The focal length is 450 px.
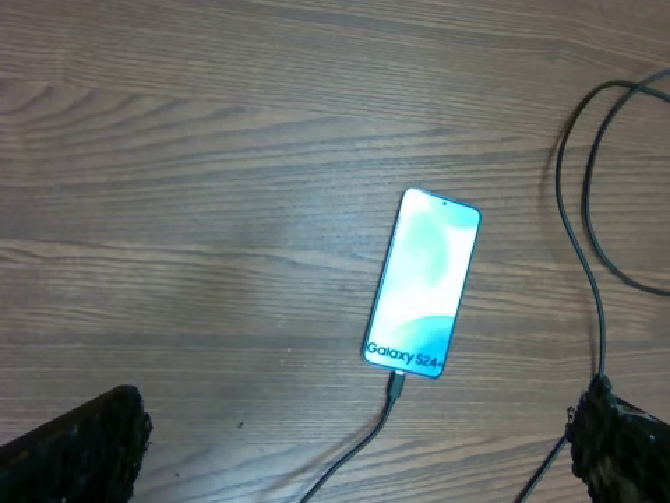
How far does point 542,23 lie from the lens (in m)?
0.429

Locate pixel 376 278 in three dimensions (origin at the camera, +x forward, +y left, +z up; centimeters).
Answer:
(40.0, -3.7, -2.4)

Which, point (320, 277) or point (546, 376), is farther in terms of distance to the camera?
point (546, 376)

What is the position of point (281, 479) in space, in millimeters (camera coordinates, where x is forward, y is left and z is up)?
(385, 45, -193)

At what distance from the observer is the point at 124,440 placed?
0.301 feet

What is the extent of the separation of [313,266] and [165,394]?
15.8 centimetres

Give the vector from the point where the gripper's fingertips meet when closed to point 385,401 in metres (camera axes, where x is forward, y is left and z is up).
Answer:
(0.303, -0.039, -0.098)

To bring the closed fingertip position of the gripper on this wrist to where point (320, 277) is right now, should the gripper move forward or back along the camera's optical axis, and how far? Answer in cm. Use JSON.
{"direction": "forward", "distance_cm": 29.9}

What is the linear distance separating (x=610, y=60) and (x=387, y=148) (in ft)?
0.840

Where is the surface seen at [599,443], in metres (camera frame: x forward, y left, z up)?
(0.087, -0.054, -0.039)

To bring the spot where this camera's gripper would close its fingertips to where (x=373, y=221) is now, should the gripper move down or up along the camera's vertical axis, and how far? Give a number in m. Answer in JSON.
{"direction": "up", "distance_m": 0.060}

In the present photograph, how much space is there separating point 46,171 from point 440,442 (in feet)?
1.308

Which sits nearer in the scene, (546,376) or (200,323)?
(200,323)

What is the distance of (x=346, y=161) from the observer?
0.400m

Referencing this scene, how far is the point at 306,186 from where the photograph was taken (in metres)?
0.394

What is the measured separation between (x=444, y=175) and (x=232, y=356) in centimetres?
24.5

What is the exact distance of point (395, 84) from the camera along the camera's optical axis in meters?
0.408

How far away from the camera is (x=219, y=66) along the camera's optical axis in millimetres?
389

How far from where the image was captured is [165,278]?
0.378 meters

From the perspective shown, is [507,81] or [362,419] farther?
[507,81]

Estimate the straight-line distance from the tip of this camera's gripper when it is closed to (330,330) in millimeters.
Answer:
301

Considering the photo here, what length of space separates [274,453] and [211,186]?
0.229 m

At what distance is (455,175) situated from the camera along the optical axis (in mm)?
413

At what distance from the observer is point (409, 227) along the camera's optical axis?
397mm

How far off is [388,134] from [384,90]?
0.134 feet
